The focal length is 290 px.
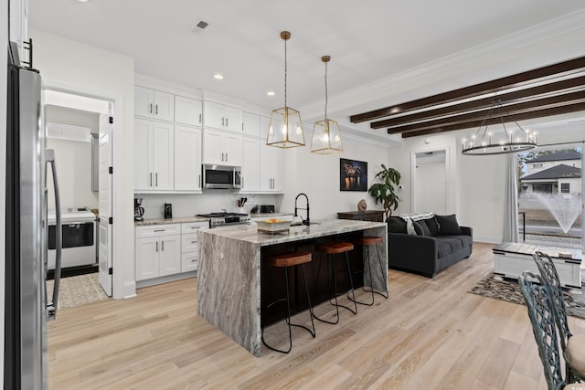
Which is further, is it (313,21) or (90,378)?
(313,21)

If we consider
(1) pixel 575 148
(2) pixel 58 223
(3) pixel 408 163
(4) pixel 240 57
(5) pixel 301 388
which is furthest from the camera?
(3) pixel 408 163

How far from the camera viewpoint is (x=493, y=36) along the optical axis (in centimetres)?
315

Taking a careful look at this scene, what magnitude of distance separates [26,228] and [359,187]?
23.5 ft

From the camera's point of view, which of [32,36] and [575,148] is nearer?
[32,36]

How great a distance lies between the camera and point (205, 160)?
4750mm

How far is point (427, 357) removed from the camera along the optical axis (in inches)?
90.6

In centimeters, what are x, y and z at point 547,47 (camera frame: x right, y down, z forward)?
(263, -152, 301)

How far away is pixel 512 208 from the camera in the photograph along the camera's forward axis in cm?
680

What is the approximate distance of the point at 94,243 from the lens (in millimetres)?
5055

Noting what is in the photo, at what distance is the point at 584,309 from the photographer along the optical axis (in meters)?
3.18

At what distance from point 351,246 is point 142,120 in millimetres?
3348

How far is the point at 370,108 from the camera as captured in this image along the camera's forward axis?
4926 mm

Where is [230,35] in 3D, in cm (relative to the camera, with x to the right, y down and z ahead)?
(-66, -172, 314)

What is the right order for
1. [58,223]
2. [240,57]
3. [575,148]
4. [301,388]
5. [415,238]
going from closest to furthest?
[58,223]
[301,388]
[240,57]
[415,238]
[575,148]

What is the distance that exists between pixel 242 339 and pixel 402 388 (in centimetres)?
126

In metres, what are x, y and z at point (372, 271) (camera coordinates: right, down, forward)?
(1.07, 1.02, 3.91)

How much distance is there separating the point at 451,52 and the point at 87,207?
6.53 meters

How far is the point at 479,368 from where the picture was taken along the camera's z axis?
2.16 meters

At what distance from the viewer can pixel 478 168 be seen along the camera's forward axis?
7.42 m

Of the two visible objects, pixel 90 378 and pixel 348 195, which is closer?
pixel 90 378

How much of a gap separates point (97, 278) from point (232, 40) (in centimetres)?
391

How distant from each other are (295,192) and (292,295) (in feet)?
10.1
